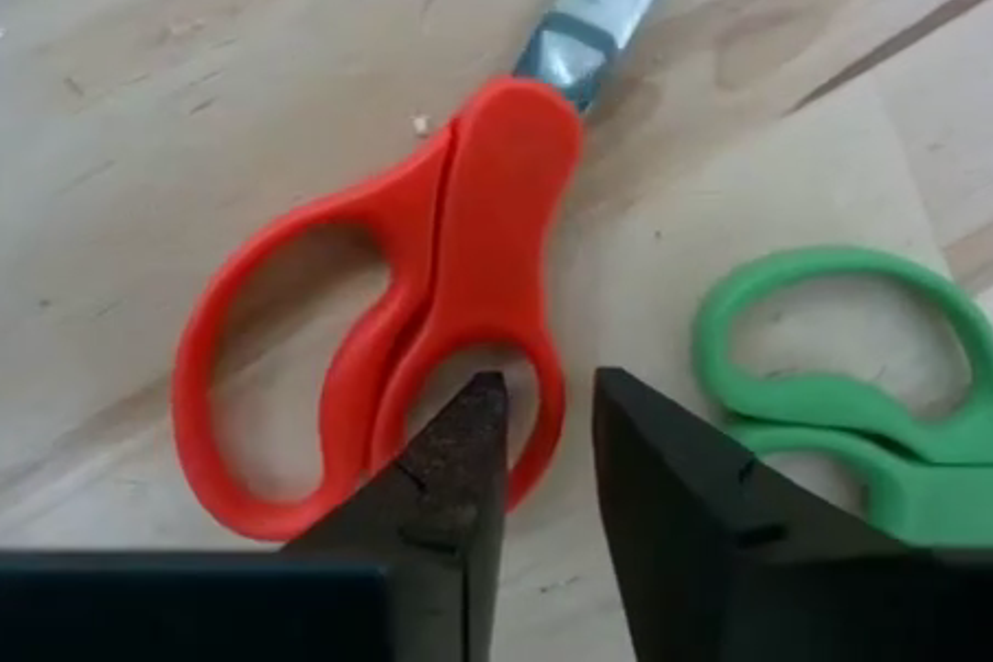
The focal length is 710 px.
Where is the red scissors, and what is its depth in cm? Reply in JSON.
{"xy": [457, 211], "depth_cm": 9.5}
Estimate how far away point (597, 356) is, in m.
0.109
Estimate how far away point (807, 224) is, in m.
0.109
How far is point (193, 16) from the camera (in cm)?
9.2
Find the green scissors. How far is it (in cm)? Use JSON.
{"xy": [967, 487], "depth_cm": 12.0}
